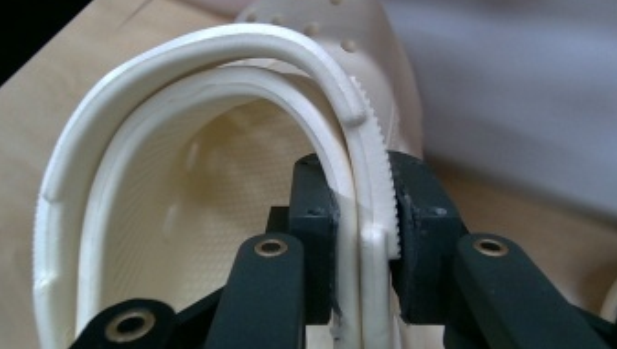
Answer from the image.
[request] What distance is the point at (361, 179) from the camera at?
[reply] From the lens, the point at (361, 179) is about 84 mm away.
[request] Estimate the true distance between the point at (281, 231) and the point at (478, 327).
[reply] A straight line from the point at (281, 231) to the point at (478, 327) would be 42 mm long.
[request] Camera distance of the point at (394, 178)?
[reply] The camera depth at the point at (394, 178) is 92 mm.
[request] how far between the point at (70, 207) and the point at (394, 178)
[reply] The Euclidean distance from the point at (70, 207) to the point at (394, 178) measures 82 mm.
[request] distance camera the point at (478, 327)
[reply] Seen from the camera, the point at (478, 327) lies at a depth of 65 mm.
